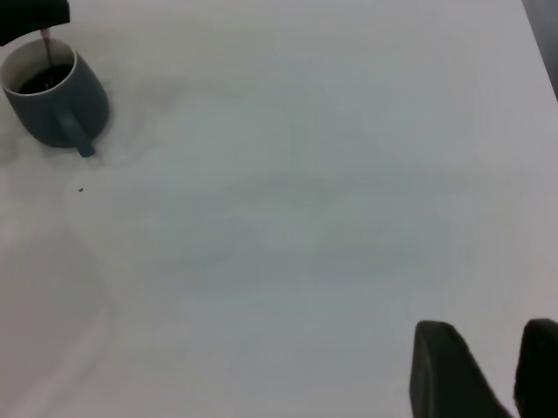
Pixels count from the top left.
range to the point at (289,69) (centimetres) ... 64.6
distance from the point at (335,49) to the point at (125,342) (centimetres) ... 42.2
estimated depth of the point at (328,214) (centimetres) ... 54.2
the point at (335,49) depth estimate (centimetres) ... 65.9
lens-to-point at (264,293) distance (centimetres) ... 50.2
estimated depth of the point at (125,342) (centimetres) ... 48.4
